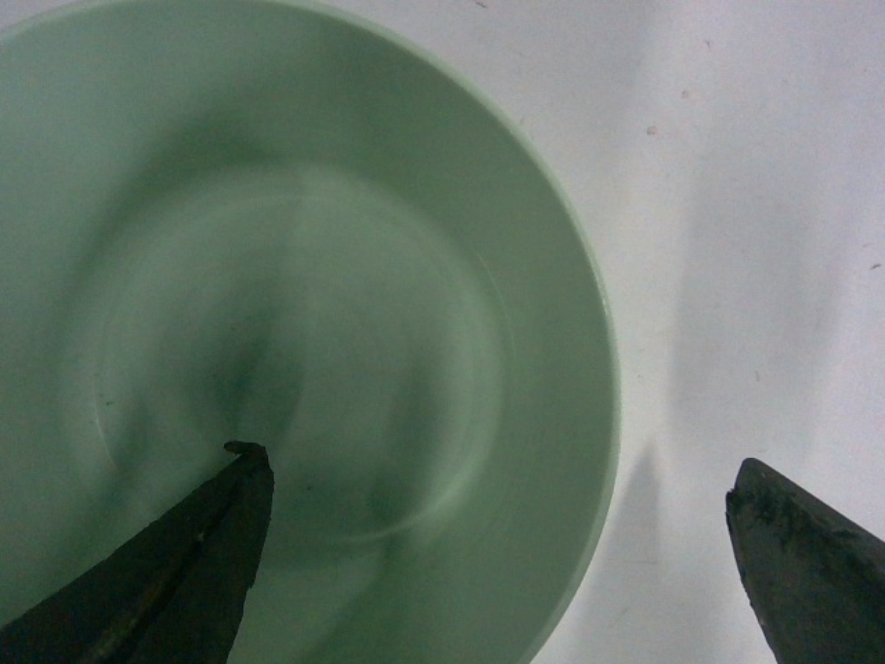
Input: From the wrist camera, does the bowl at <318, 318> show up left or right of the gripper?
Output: Left
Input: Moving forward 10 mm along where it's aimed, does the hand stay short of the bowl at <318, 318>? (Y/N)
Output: Y
